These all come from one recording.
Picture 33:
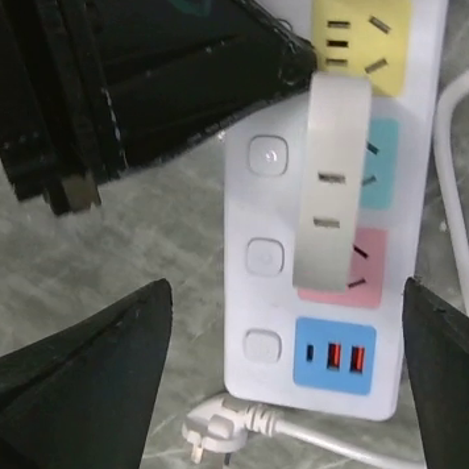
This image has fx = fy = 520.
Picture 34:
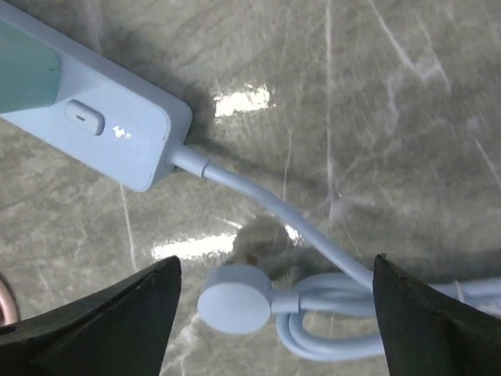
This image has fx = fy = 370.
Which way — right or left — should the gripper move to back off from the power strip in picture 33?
left
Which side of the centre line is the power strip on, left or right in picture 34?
left
